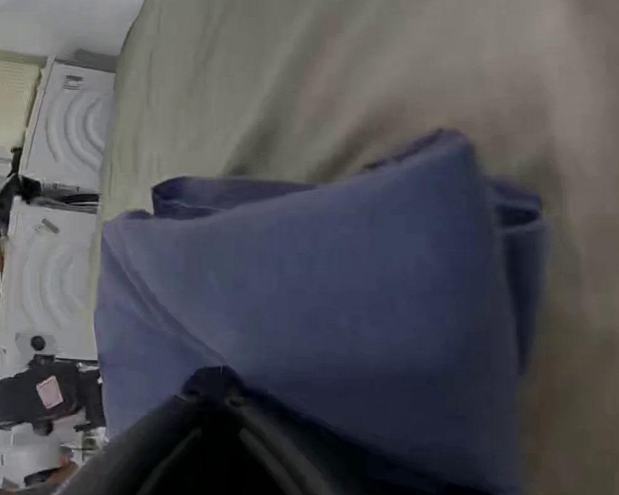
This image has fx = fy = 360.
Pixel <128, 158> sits 50 centimetres from the camera.
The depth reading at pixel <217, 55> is 21 centimetres.
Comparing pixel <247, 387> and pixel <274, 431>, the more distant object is pixel <247, 387>.
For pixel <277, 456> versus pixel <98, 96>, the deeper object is pixel <98, 96>.
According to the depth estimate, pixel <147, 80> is 44 centimetres from the camera.
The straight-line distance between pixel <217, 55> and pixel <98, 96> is 136 centimetres.
